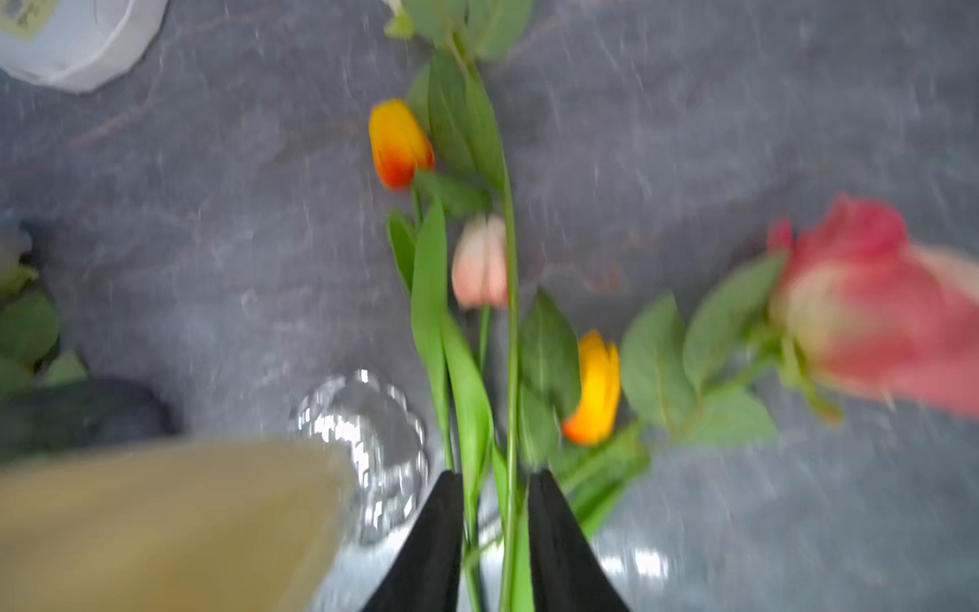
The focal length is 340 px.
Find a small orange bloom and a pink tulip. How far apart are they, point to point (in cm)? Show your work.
Small orange bloom: pixel (399, 141), depth ≈ 17.8 cm
Pink tulip: pixel (481, 249), depth ≈ 16.7 cm
Offset across the image ≈ 6.9 cm
Depth offset = 17.8 - 16.7 = 1.1 cm
Straight-line distance = √(offset across the image² + depth offset²) = √(6.9² + 1.1²) = 7.0 cm
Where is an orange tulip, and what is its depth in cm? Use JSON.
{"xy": [589, 426], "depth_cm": 15.5}
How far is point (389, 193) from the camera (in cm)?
20.9
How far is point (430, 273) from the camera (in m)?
0.17
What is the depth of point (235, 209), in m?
0.23
